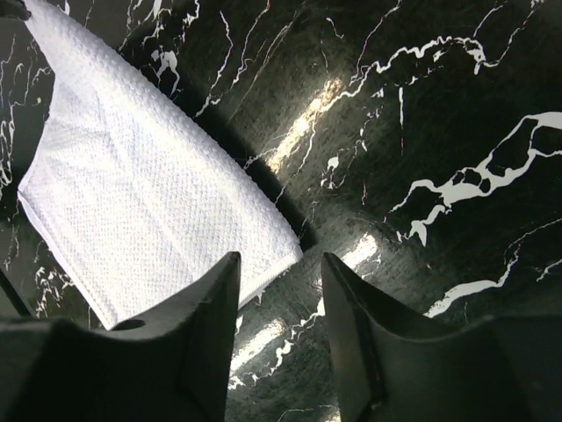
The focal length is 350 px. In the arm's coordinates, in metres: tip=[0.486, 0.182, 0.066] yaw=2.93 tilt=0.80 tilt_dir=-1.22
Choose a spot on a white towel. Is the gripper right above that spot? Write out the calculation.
White towel: at (137, 201)
Going straight down, the gripper lands at: (329, 228)
Gap right in the image ≈ -0.154 m
Gap up in the image ≈ 0.005 m
Image right, in the arm's axes = (cos(yaw), sin(yaw)) = (cos(2.93), sin(2.93)) = (-0.978, 0.210)
Image up, in the arm's axes = (-sin(yaw), cos(yaw)) = (-0.210, -0.978)
Move = gap right × image right + gap up × image up = -0.154 × (-0.978, 0.210) + 0.005 × (-0.210, -0.978) = (0.150, -0.037) m
New position = tip + move = (0.486, 0.182) + (0.150, -0.037) = (0.636, 0.145) m
Distance to move = √(0.150² + (-0.037)²) = 0.154 m
Lined up (within 0.02 m)? 0.154 ≥ 0.02, so no
